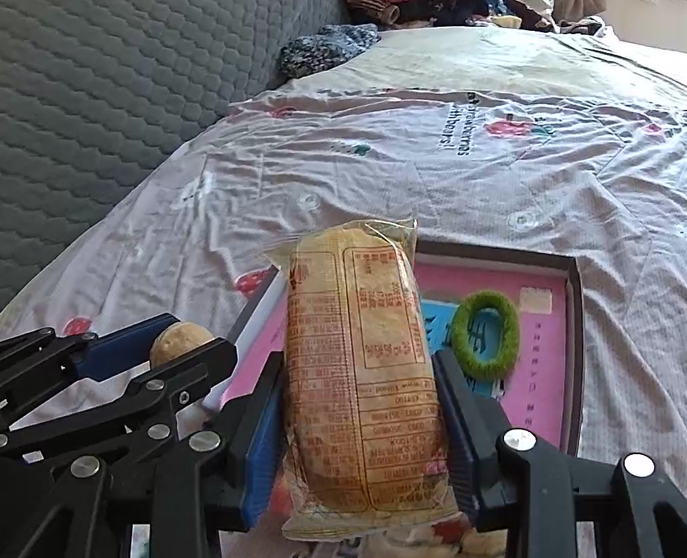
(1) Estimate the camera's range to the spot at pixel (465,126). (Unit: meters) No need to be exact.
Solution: 0.62 m
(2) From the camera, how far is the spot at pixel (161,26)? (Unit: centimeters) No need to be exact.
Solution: 73 cm
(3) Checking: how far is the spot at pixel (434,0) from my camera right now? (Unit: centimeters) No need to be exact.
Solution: 137 cm
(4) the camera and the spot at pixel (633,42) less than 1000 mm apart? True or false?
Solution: False
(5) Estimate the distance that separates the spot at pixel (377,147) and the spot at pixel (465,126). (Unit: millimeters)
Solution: 154 mm
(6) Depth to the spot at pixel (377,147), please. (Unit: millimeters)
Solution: 610 mm
